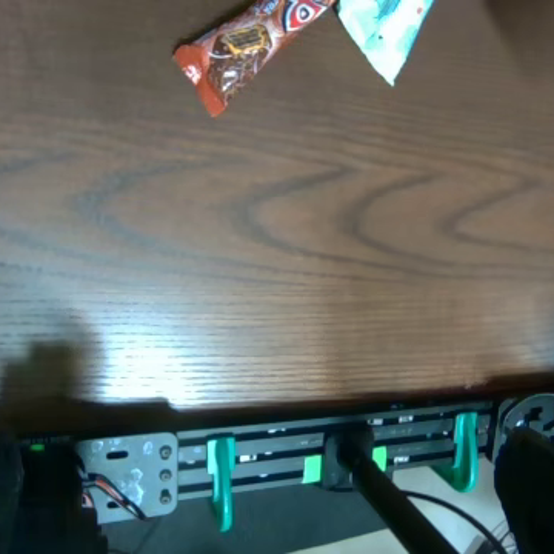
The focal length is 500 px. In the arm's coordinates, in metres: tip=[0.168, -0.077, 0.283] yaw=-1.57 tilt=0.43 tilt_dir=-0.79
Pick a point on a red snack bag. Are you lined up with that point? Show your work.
Red snack bag: at (220, 60)
Where the gripper would land: (135, 261)
Offset right in the picture: about 0.061 m
Offset up in the picture: about 0.143 m
Picture right, in the arm's axes = (cos(yaw), sin(yaw)) = (cos(-1.57), sin(-1.57)) = (0.001, -1.000)
Picture up, in the arm's axes = (-sin(yaw), cos(yaw)) = (1.000, 0.001)
Move = offset right * picture right + offset up * picture up = 0.061 * (0.001, -1.000) + 0.143 * (1.000, 0.001) = (0.143, -0.061) m
Goal = tip + move = (0.168, -0.077) + (0.143, -0.061) = (0.311, -0.138) m
Length of the move = sqrt(0.143^2 + (-0.061)^2) = 0.155 m
Lined up (within 0.02 m)? 0.155 >= 0.02, so no
